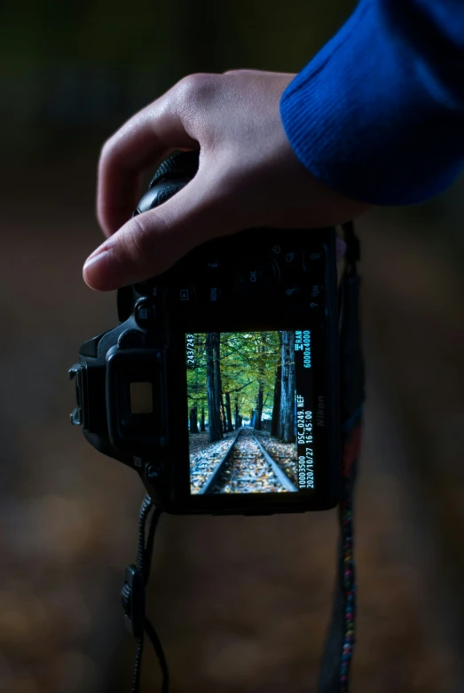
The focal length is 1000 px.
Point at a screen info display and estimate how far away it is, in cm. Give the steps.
Position in the image: (249, 412)
Edge pixels: (246, 332), (253, 492)
Size in pixels = √((253 − 246)² + (492 − 332)²) = 160 px
Actual size ≈ 5.8 cm
Depth = focal length × actual size ÷ size in pixels = 1000 × 5.8 ÷ 160 = 36.2 cm
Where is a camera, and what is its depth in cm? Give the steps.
Position in the image: (224, 370)
Edge pixels: (197, 154), (216, 514)
Size in pixels = √((216 − 197)² + (514 − 154)²) = 361 px
Actual size ≈ 13.1 cm
Depth = focal length × actual size ÷ size in pixels = 1000 × 13.1 ÷ 361 = 36.3 cm
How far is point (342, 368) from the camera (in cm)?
36.8
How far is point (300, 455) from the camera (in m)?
0.367
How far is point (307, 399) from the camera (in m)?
0.366
